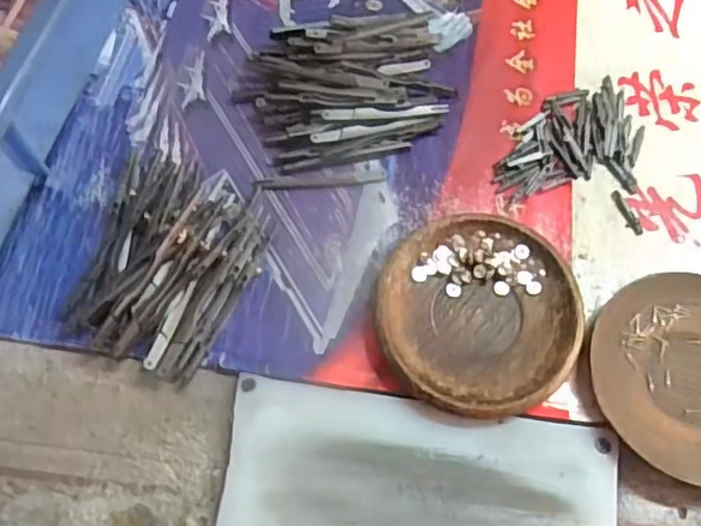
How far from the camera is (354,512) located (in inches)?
13.22

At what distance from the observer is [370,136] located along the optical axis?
0.420 metres

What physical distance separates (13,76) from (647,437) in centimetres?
37.5

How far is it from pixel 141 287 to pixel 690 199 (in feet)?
1.092

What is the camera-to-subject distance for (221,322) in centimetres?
37.6

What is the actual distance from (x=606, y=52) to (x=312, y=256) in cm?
25.2

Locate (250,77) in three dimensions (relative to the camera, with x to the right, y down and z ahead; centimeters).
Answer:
(-6.5, -12.1, 44.6)

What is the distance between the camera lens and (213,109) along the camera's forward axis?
1.433ft

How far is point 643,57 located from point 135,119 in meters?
0.342

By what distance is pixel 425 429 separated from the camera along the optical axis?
0.354 meters

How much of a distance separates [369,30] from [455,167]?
0.106 m

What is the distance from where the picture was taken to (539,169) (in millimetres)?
420

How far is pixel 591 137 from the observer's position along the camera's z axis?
16.89 inches

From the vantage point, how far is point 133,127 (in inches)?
16.84

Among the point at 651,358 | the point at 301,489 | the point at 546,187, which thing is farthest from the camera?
the point at 546,187

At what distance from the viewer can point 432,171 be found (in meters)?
0.424

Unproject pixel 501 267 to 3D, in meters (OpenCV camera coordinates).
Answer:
(0.086, 0.002, 0.388)

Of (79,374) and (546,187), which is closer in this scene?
(79,374)

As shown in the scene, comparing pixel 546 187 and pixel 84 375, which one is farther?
pixel 546 187

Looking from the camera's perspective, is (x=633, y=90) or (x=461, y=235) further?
(x=633, y=90)

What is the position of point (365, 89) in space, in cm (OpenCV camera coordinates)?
(0.9, -10.8, 42.4)

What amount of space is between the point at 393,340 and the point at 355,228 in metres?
0.079

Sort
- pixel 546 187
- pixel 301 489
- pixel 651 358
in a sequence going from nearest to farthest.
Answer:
pixel 301 489 < pixel 651 358 < pixel 546 187
